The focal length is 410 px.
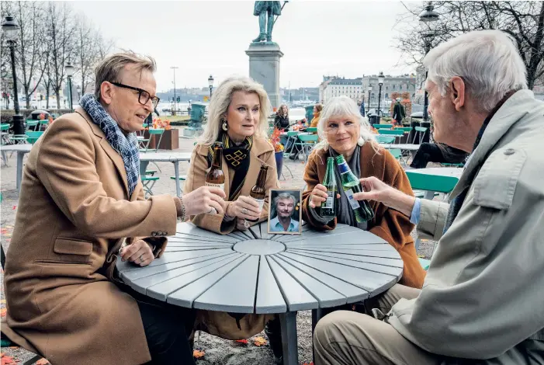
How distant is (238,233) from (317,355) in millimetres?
1087

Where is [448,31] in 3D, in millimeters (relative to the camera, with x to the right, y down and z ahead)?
(5905, -5037, 13711)

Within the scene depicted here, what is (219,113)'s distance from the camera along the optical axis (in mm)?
3121

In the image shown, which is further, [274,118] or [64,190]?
[274,118]

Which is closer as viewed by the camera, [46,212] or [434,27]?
[46,212]

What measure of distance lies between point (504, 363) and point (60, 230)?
6.11 ft

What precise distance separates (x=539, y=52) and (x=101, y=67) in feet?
43.7

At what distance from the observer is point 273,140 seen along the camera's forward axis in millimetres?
7484

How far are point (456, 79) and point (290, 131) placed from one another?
37.1ft

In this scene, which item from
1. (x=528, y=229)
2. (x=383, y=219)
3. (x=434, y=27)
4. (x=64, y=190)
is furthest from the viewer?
(x=434, y=27)

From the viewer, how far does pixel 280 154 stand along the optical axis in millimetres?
6711

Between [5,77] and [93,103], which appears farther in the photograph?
[5,77]

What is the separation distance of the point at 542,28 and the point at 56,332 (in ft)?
46.2

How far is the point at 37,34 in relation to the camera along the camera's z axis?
29078 mm

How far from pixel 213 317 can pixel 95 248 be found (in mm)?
874

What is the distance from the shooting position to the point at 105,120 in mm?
2070

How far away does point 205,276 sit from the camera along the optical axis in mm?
1914

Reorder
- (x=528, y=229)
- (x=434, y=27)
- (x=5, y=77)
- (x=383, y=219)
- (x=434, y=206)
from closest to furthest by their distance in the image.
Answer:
(x=528, y=229), (x=434, y=206), (x=383, y=219), (x=434, y=27), (x=5, y=77)

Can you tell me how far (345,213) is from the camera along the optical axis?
297 centimetres

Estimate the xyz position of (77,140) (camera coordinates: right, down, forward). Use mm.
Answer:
(-896, -195, 1890)

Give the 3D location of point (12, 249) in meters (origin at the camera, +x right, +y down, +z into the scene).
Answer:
(-1.20, 0.31, 1.90)

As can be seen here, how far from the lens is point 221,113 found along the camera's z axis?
313 cm

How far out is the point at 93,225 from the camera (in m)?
1.82
